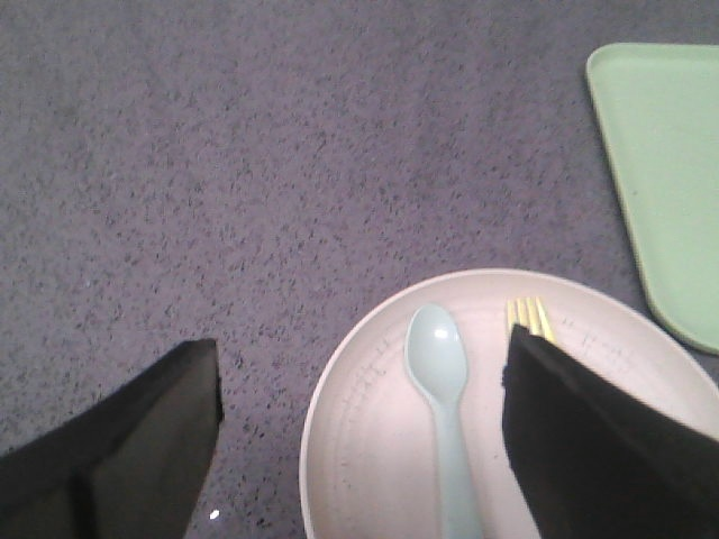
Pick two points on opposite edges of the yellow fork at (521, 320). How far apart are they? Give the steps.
Real size ≈ 2.1 cm
Endpoints: (507, 320), (547, 320)
Apparent size = 547 - 507 = 40 px
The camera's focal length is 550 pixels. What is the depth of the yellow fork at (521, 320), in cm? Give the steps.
Depth = focal length × real size / apparent size = 550 × 2.1 / 40 = 28.9 cm
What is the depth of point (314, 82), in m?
0.434
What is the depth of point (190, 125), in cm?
40.8
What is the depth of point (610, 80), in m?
0.425
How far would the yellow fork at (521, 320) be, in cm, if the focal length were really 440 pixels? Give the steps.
Depth = focal length × real size / apparent size = 440 × 2.1 / 40 = 23.1 cm
